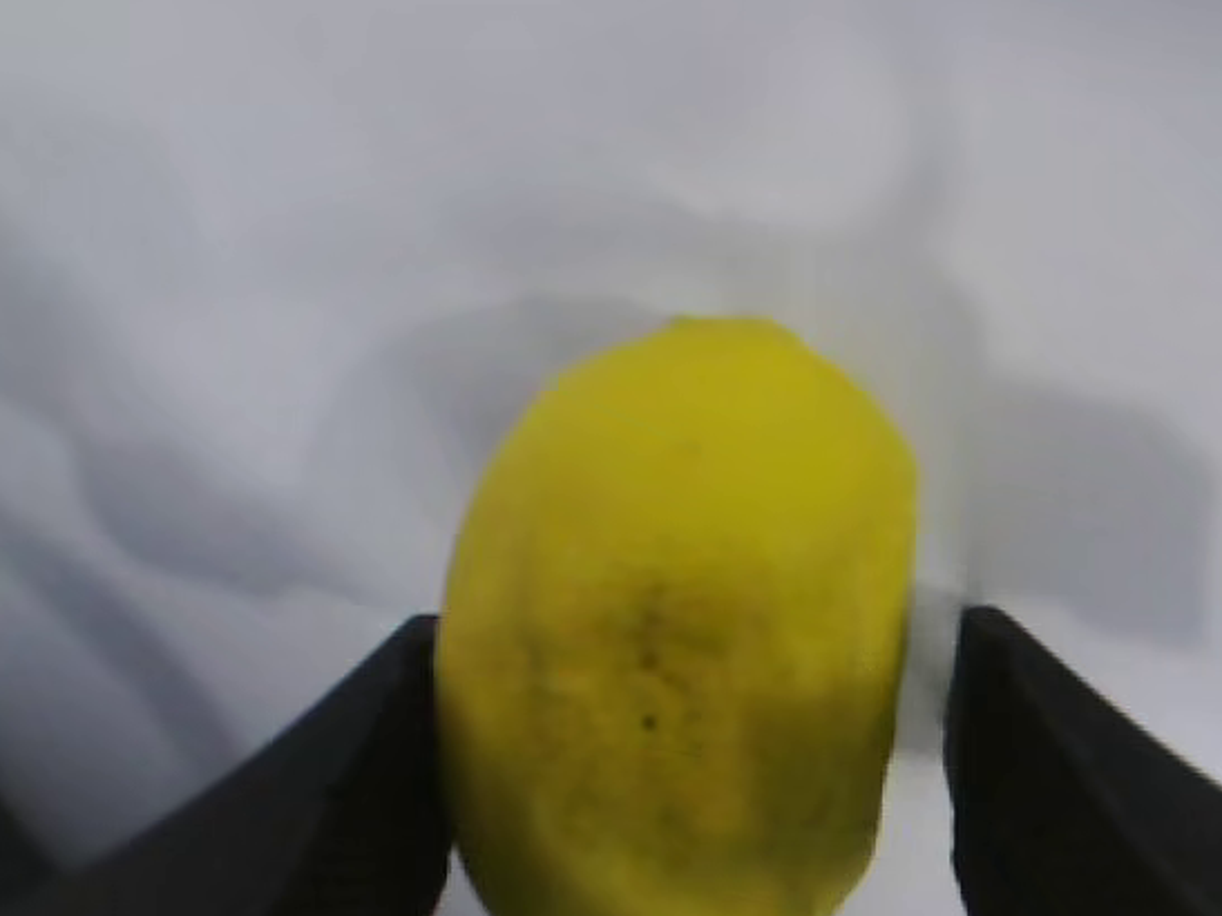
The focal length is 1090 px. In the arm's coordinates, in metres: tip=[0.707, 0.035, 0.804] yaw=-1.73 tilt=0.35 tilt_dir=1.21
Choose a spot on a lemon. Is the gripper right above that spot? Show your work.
Lemon: pixel (682, 653)
Going straight down, the gripper lands at: (696, 687)
Gap right in the picture ≈ 0.009 m
Gap up in the picture ≈ 0.022 m
Picture right, in the arm's axes = (cos(yaw), sin(yaw)) = (cos(-1.73), sin(-1.73)) = (-0.159, -0.987)
Picture up, in the arm's axes = (-sin(yaw), cos(yaw)) = (0.987, -0.159)
Move = gap right × picture right + gap up × picture up = 0.009 × (-0.159, -0.987) + 0.022 × (0.987, -0.159) = (0.020, -0.012) m
Target = tip + move = (0.707, 0.035) + (0.020, -0.012) = (0.727, 0.023) m
Distance to move = √(0.020² + (-0.012)²) = 0.023 m
Lined up (within 0.02 m)? 0.023 ≥ 0.02, so no
